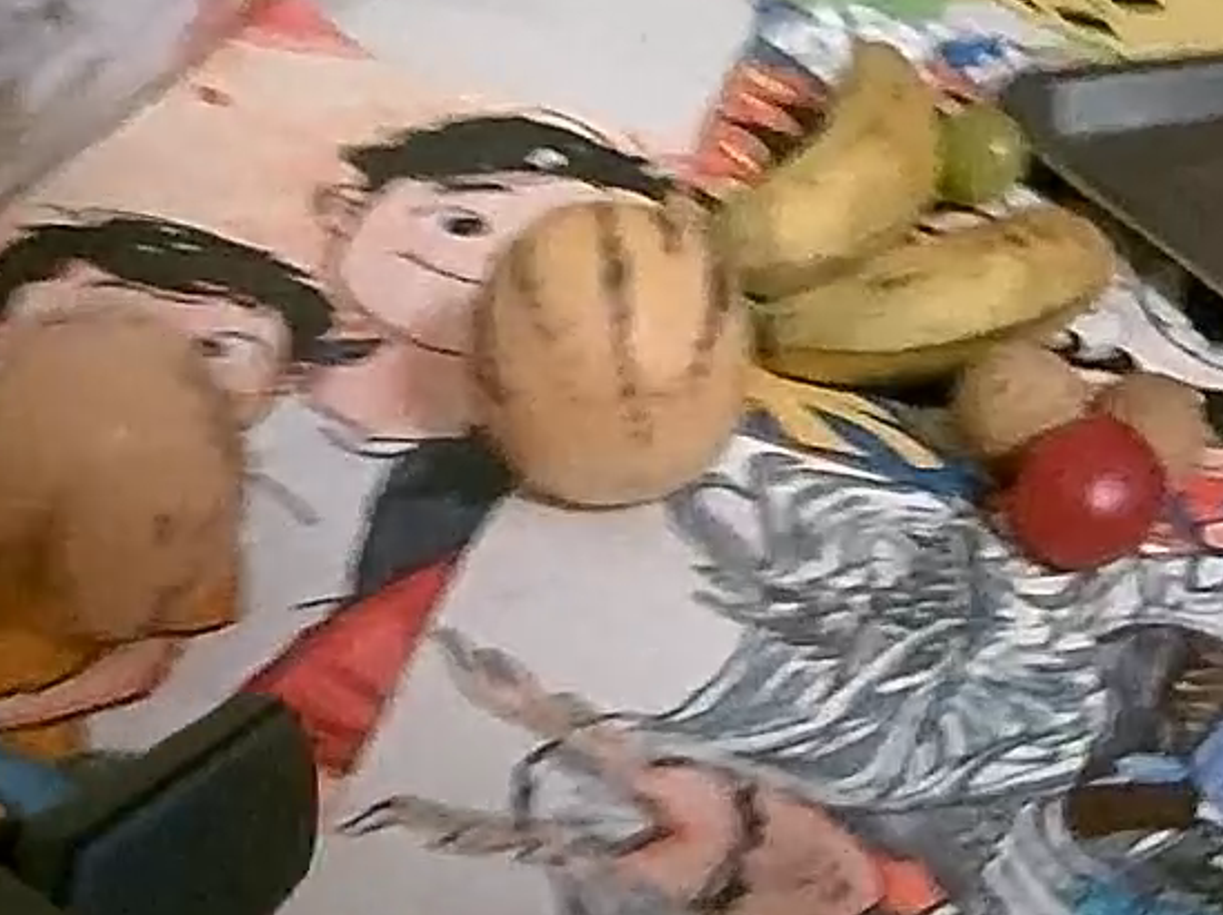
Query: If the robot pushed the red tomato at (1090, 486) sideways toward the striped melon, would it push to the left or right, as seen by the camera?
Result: left
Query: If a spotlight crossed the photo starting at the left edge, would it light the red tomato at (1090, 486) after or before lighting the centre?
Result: after
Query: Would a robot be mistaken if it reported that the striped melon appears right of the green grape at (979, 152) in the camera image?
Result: yes
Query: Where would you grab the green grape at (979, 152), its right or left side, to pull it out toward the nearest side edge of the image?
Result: right
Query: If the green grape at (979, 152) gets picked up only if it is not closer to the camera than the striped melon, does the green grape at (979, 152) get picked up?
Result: yes
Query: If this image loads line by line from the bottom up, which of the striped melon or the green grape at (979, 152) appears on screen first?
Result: the striped melon
